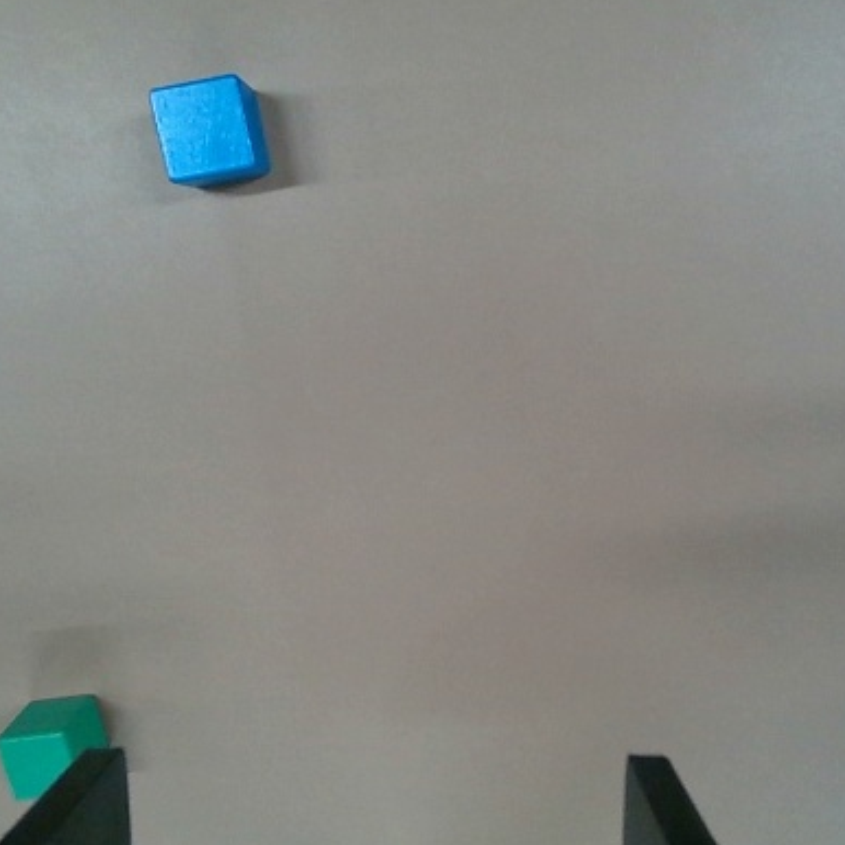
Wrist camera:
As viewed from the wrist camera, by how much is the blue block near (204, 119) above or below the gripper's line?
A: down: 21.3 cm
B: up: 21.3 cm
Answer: B
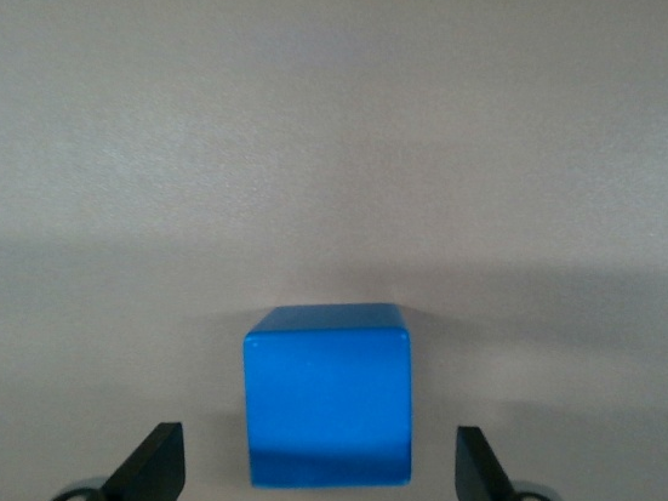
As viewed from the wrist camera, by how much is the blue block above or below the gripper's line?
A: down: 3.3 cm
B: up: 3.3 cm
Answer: B
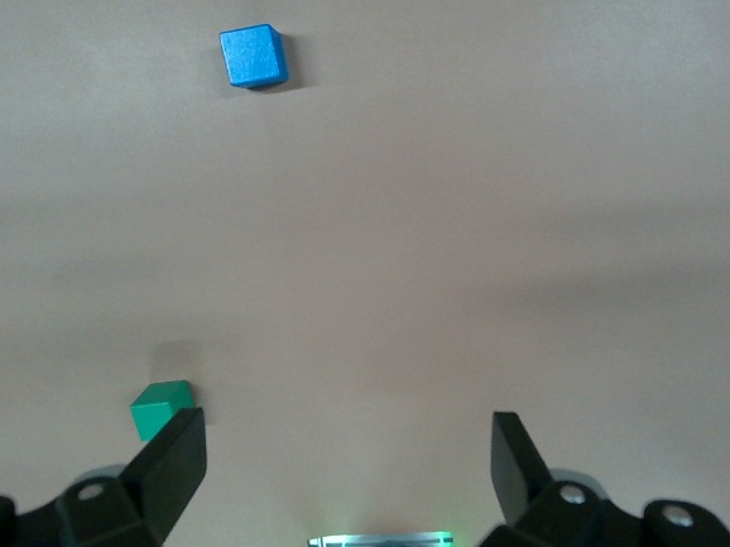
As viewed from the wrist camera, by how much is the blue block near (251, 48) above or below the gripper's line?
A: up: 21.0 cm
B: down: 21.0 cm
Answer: A
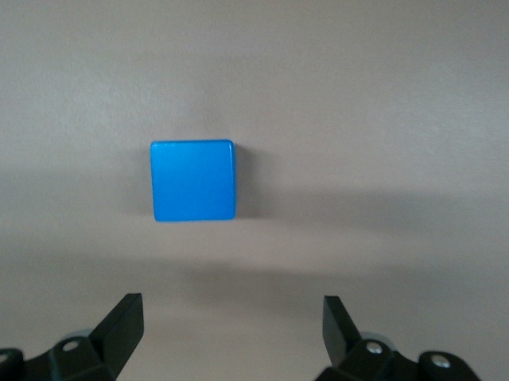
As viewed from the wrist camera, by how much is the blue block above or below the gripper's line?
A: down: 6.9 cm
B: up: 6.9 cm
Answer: B
